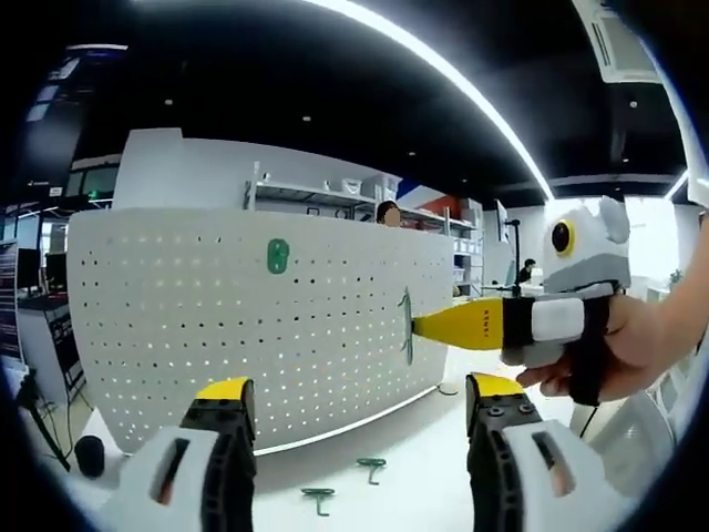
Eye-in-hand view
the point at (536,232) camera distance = 433 cm
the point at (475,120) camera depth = 222 cm
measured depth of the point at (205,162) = 212 cm
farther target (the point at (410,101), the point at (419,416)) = The point at (410,101)
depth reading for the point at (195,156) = 204 cm
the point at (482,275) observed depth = 469 cm
